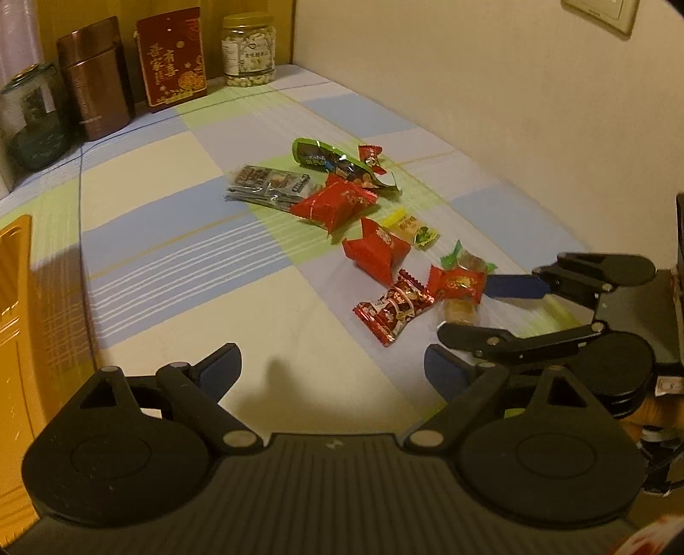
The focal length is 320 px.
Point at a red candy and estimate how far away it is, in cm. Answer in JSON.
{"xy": [445, 284], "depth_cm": 22.8}
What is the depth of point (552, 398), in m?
0.074
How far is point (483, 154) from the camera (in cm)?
37.3
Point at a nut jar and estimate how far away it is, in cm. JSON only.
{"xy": [248, 45], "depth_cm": 43.3}
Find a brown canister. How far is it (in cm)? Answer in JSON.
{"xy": [89, 87], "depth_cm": 31.2}
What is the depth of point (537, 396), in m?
0.068
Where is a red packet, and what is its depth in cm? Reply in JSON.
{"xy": [376, 253], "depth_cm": 22.3}
